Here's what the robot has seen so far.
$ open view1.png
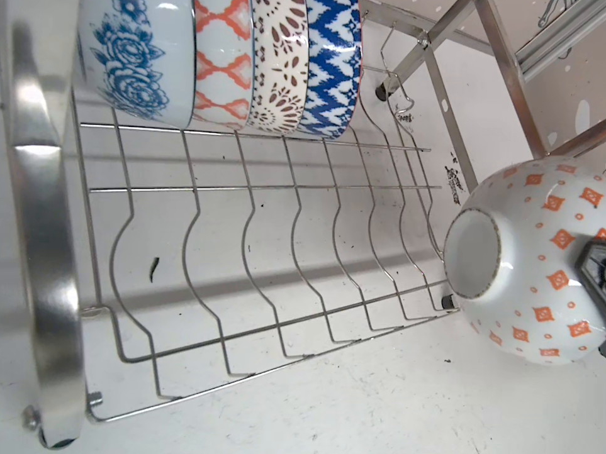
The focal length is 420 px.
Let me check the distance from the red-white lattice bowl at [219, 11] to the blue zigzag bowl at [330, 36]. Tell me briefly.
The distance is about 6.1 centimetres.
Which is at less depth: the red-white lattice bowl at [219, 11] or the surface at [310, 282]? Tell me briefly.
The red-white lattice bowl at [219, 11].
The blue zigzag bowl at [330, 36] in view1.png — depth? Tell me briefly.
23.9 centimetres from the camera.
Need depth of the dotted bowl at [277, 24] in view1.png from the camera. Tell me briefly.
I'd estimate 22.5 centimetres.
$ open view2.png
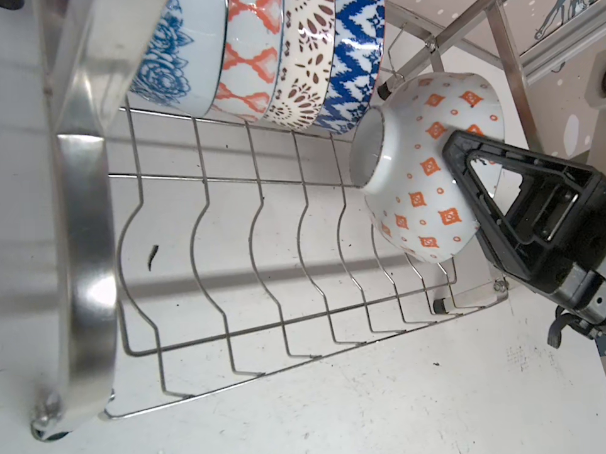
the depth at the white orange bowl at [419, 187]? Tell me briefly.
Looks like 22.5 centimetres.
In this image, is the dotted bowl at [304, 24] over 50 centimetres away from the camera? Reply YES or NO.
NO
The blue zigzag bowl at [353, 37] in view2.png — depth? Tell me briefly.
That's 22.9 centimetres.
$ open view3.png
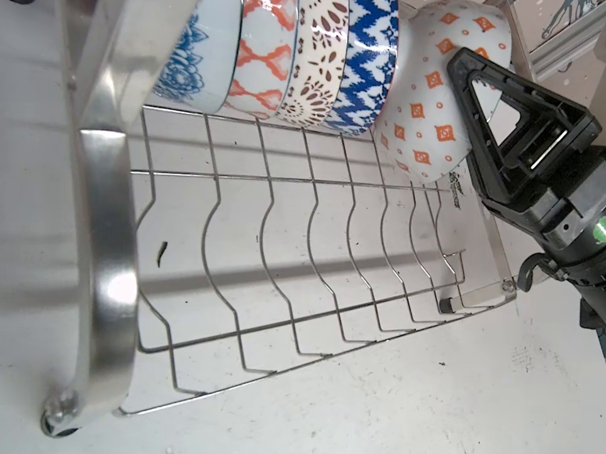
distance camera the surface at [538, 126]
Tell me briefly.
Approximately 22.5 centimetres.
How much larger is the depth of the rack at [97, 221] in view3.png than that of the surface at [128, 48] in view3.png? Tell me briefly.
Roughly 2.6 centimetres farther from the camera.
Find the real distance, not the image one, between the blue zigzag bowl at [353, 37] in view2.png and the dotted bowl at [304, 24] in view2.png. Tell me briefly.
Looks like 2.7 centimetres.
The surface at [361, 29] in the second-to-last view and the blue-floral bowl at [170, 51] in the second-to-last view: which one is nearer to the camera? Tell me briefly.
That's the blue-floral bowl at [170, 51] in the second-to-last view.
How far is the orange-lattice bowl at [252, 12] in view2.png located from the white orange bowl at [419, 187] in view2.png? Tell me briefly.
Around 11.0 centimetres, point to point.
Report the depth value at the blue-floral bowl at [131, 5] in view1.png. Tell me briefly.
The blue-floral bowl at [131, 5] in view1.png sits about 19.4 centimetres away.
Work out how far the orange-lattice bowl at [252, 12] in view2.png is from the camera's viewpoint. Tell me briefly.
19.9 centimetres or so.
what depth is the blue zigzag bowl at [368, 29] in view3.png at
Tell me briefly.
22.8 centimetres or so.
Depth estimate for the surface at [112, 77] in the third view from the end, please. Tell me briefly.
Around 21.2 centimetres.
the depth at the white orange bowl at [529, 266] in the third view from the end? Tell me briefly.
Its depth is about 18.8 centimetres.
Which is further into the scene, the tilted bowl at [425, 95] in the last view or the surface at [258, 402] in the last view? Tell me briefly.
The surface at [258, 402] in the last view is further.
